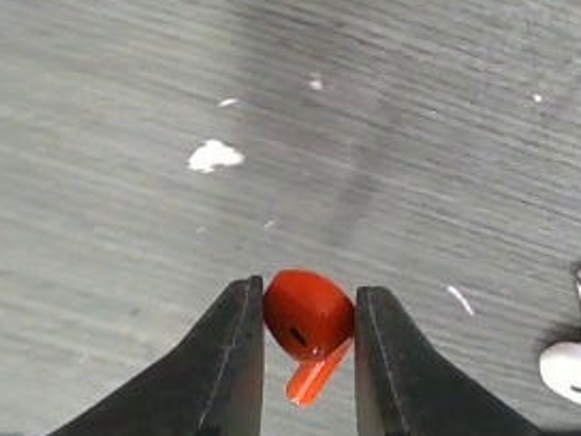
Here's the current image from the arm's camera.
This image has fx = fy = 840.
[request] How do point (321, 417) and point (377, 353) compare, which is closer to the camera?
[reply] Point (377, 353) is closer to the camera.
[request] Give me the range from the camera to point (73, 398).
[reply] Depth: 8.5 inches.
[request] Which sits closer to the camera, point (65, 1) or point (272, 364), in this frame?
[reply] Pretty sure it's point (65, 1).
